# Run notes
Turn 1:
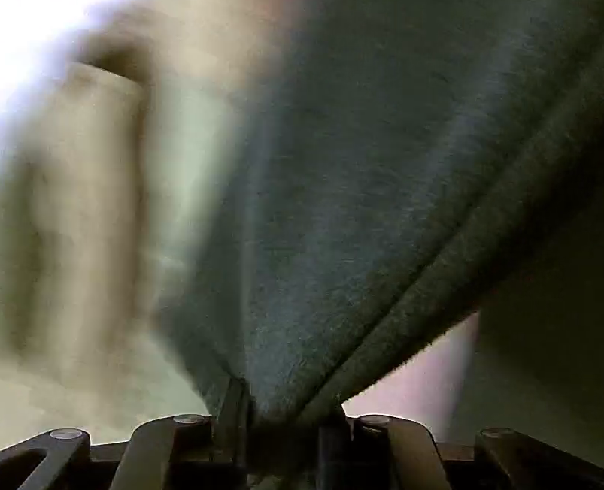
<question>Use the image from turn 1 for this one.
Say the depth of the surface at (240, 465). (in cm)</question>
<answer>9.0 cm</answer>
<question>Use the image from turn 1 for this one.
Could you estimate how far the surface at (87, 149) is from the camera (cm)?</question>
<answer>60.5 cm</answer>
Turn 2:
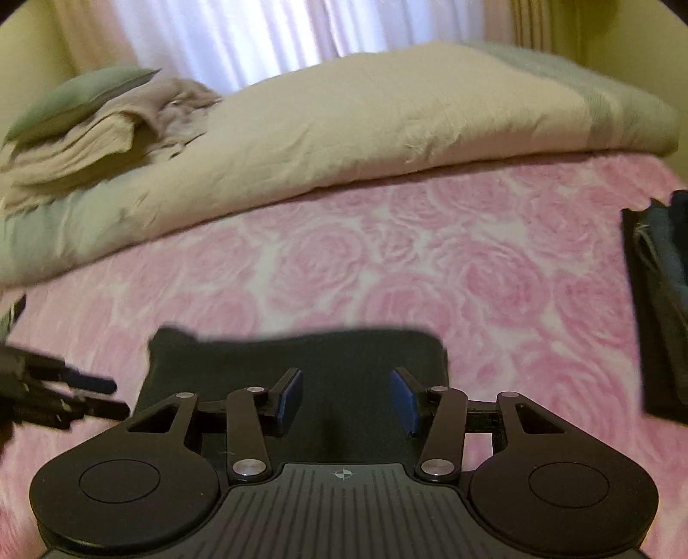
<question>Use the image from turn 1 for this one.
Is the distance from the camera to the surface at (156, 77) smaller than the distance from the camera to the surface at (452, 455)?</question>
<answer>no</answer>
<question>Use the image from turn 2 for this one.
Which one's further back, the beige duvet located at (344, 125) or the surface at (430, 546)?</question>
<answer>the beige duvet located at (344, 125)</answer>
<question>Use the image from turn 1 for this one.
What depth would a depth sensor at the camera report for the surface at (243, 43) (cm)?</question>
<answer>50.8 cm</answer>
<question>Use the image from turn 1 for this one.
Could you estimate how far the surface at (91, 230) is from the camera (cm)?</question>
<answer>67.2 cm</answer>
